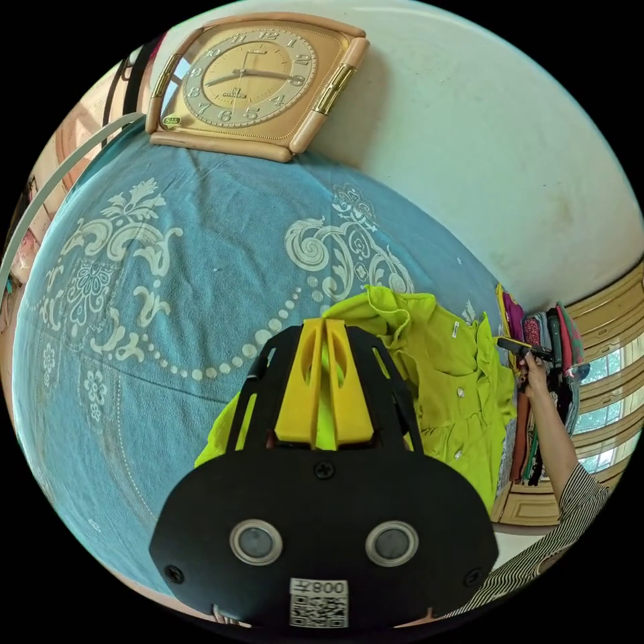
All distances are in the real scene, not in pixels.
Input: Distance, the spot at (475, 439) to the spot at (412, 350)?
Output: 341 mm
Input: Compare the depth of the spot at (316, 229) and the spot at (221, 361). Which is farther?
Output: The spot at (316, 229)
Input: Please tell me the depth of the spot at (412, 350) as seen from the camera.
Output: 281 mm
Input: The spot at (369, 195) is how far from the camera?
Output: 380 mm
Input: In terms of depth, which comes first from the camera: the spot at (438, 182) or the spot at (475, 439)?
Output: The spot at (475, 439)
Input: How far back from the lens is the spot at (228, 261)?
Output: 213 mm
